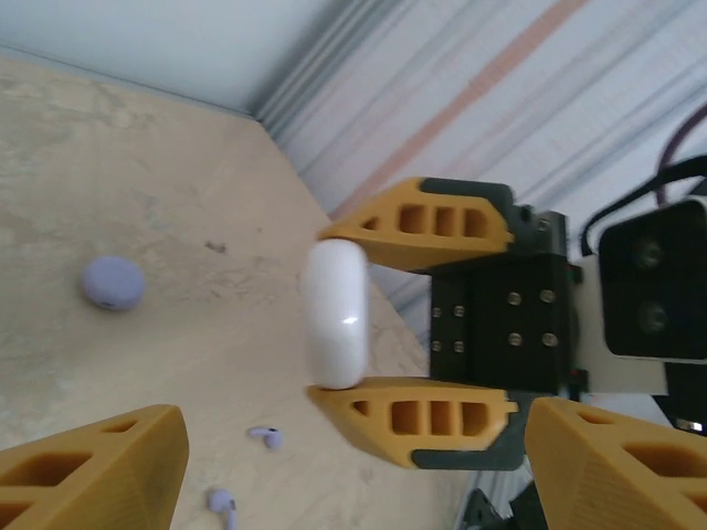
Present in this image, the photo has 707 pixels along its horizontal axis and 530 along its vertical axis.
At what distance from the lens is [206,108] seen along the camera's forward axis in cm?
71.7

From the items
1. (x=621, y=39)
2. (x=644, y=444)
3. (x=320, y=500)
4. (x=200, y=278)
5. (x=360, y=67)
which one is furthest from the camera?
(x=360, y=67)

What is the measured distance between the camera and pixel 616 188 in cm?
67.0

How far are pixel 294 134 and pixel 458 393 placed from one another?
828 millimetres

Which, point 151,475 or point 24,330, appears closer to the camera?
point 151,475

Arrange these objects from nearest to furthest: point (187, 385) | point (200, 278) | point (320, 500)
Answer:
point (187, 385) < point (320, 500) < point (200, 278)

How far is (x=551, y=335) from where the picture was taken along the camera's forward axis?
0.156m

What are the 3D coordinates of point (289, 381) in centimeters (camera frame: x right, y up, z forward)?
(-6.4, -13.0, 46.8)

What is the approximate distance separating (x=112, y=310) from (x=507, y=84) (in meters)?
0.676

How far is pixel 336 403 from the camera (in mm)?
136

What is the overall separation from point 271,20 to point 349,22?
0.145 meters

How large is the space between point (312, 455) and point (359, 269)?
1.154 ft

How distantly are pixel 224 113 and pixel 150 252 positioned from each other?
1.350 ft

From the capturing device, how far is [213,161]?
2.074 feet

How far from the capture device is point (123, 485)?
70 mm

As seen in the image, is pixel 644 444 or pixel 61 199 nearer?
pixel 644 444

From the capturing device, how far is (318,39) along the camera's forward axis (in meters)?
0.832

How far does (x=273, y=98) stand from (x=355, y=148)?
21.2 cm

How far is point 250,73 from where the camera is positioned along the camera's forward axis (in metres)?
0.856

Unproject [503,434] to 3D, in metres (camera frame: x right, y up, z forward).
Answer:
(0.051, -0.057, 0.143)

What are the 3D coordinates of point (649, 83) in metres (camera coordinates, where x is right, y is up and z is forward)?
(0.449, 0.268, 0.637)

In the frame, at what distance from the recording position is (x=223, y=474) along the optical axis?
347 mm

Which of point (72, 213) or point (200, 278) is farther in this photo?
point (200, 278)
